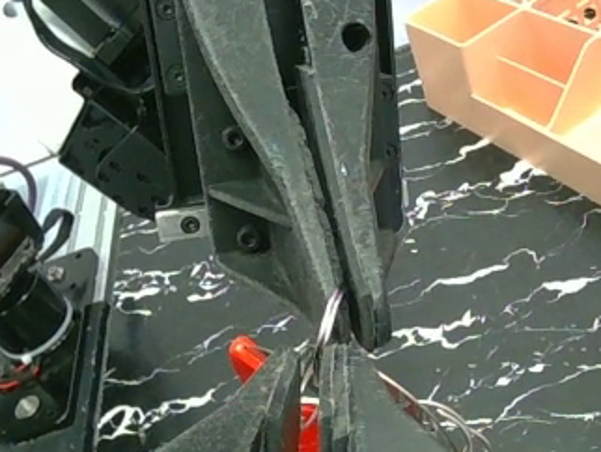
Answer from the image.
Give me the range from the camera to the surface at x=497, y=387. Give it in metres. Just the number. 0.44
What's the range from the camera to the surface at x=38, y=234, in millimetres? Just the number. 562
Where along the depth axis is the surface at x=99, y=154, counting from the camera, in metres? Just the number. 0.34
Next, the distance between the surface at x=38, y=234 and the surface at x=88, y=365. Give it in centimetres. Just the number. 11
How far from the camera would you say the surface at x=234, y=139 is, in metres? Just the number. 0.21
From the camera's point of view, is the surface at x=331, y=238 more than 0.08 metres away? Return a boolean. True
